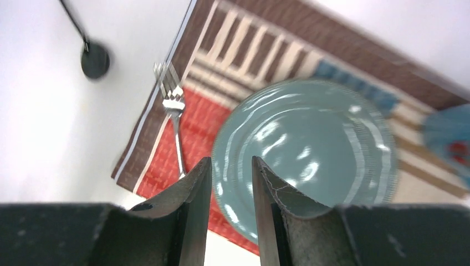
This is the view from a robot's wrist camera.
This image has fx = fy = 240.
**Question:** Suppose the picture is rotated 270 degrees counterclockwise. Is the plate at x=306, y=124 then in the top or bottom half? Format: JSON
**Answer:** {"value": "bottom"}

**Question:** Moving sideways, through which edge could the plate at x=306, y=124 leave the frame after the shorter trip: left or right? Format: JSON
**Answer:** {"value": "right"}

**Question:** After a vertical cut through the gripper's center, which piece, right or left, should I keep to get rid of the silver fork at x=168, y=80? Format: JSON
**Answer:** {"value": "right"}

